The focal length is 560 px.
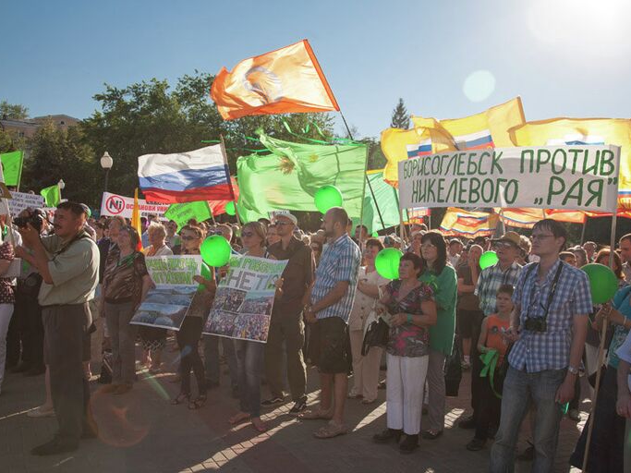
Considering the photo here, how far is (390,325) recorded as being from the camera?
5.17 m

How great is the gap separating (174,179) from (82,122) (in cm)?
3855

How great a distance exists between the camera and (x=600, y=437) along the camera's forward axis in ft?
13.7

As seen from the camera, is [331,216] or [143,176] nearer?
[331,216]

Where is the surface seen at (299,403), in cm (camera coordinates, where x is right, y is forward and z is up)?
(-17, 615, -182)

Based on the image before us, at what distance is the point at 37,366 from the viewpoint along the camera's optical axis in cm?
744

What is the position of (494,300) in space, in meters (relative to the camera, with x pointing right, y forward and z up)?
(1.86, 5.89, -0.67)

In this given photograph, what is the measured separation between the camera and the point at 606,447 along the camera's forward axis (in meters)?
4.16

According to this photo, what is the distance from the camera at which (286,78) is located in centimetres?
779

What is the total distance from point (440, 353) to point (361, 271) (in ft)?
6.83

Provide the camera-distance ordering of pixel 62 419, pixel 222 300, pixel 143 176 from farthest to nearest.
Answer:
1. pixel 143 176
2. pixel 222 300
3. pixel 62 419

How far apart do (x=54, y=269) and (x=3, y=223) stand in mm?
4455

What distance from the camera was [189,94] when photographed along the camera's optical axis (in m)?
42.0

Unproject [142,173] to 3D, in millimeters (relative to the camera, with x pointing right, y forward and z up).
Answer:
(-2857, 9263, 1047)

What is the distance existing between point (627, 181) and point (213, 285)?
15.6ft

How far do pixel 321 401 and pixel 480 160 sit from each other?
300cm

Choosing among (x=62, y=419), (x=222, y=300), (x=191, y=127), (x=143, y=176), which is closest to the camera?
(x=62, y=419)

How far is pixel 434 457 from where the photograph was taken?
495cm

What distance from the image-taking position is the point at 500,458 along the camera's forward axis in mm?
4063

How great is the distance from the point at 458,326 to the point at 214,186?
4.25m

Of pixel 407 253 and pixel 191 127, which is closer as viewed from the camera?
pixel 407 253

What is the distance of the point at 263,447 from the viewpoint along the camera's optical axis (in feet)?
16.6

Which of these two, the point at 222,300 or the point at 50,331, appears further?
the point at 222,300
